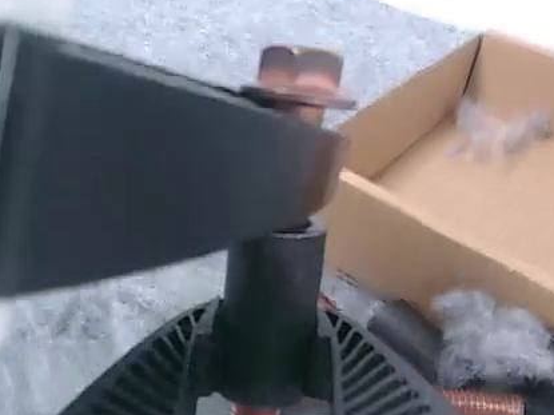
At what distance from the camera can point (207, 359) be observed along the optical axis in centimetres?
11.1

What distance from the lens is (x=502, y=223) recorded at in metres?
0.245

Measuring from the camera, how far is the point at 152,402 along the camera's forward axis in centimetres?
9.3

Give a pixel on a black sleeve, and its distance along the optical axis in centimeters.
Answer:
(268, 322), 11.0 centimeters

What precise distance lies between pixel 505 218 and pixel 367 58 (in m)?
0.163

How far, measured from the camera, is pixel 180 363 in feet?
0.340

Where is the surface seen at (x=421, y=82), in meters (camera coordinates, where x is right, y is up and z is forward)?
(0.064, 0.056, 0.263)

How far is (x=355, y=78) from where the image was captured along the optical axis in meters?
0.348

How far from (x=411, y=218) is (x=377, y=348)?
3.20 inches

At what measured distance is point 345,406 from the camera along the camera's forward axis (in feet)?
0.308

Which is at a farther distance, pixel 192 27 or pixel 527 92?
pixel 192 27

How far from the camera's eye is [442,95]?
0.290 metres

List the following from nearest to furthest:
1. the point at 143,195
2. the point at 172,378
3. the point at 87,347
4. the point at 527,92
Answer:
the point at 143,195 → the point at 172,378 → the point at 87,347 → the point at 527,92

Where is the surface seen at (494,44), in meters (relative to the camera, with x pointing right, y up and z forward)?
(0.107, 0.080, 0.290)

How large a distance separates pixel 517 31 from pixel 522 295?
0.287 m

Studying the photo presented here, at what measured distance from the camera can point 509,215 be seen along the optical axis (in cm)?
24.9

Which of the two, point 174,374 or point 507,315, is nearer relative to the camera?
point 174,374

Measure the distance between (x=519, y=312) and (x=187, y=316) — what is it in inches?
3.64
